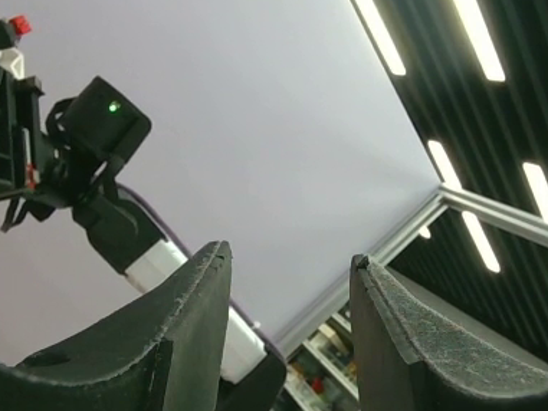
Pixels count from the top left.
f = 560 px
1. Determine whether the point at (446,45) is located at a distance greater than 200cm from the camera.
Yes
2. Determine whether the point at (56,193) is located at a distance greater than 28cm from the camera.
Yes
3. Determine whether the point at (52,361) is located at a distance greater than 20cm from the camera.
No
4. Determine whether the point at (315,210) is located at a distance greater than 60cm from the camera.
Yes
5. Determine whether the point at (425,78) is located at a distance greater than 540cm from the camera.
No
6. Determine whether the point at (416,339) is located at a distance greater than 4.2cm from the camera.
Yes
